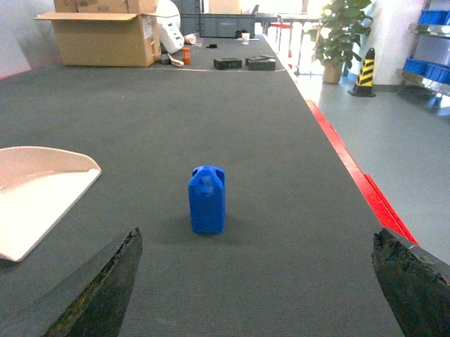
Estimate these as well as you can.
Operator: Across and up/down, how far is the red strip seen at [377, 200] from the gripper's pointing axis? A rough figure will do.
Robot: 24 centimeters right / 21 centimeters down
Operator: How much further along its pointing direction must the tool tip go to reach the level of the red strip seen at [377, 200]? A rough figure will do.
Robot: 31 centimeters
